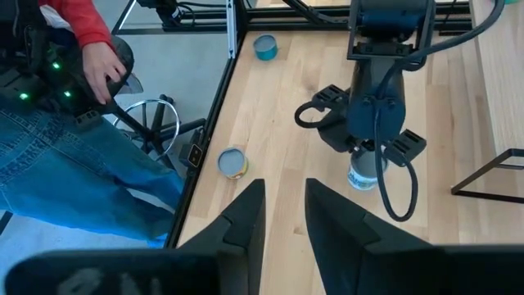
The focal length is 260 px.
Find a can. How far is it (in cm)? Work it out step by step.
Position in the image: (232, 162)
Endpoints: (221, 152), (243, 174)
Span in pixels = √((243 − 221)² + (174 − 152)²) = 31 px
Real span ≈ 7.2 cm
Distance from the camera = focal length × real span ÷ span in pixels = 260 × 7.2 ÷ 31 = 60.4 cm
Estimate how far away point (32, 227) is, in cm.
157.9
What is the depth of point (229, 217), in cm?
7.0
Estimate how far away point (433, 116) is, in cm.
55.3
